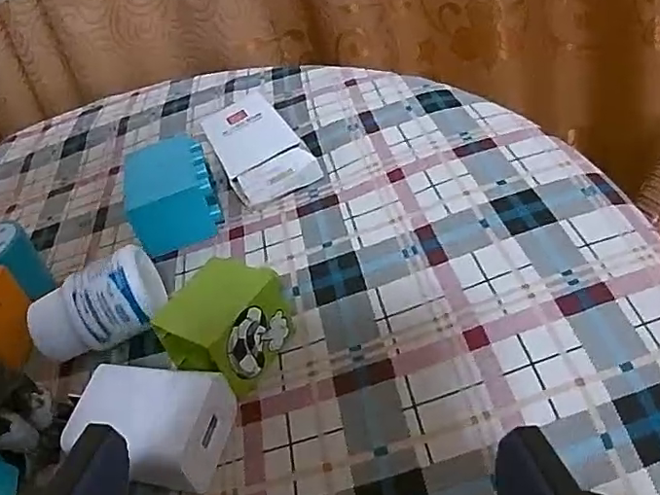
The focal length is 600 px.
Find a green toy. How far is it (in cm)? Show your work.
Position in the image: (230, 317)
Opposite edges: (184, 284), (272, 359)
Size in pixels = √((272 - 184)² + (359 - 284)²) = 116 px
Physical size ≈ 4.2 cm
Distance from the camera = focal length · physical size / size in pixels = 600 · 4.2 / 116 = 21.7 cm
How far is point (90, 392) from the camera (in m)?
0.202
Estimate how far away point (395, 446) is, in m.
0.177
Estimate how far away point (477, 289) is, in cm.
21.3
